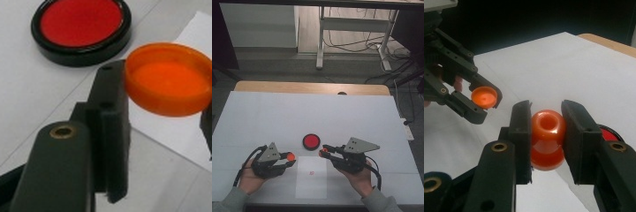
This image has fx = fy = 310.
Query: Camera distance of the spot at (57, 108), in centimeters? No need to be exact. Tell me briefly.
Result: Depth: 19 centimetres.
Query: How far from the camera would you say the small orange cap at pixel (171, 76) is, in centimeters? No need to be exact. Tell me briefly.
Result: Somewhere near 8 centimetres.
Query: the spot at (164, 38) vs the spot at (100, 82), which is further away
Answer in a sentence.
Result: The spot at (164, 38) is the more distant one.
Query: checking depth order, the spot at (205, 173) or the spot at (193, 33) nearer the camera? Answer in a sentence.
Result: Pretty sure it's the spot at (205, 173).
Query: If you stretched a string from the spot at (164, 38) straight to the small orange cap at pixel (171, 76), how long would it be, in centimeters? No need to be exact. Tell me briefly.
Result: roughly 14 centimetres
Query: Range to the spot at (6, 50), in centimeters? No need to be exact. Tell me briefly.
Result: About 22 centimetres.
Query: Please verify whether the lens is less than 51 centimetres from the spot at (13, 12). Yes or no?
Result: Yes.
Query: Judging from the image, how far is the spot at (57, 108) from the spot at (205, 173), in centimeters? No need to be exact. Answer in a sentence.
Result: I'd say 10 centimetres.
